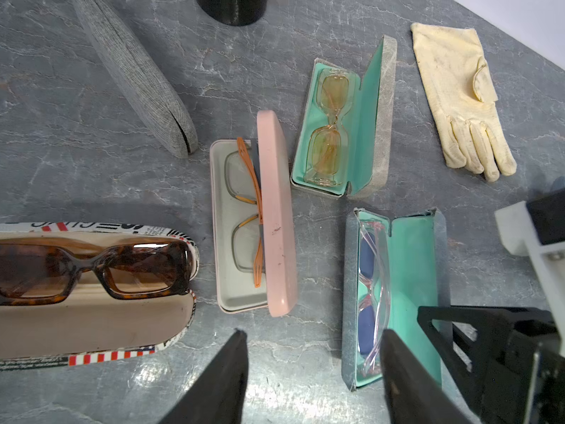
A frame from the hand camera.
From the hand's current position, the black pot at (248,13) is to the left.
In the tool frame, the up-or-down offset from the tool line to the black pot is 6.1 inches up.
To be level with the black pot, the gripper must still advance 11.7 inches.
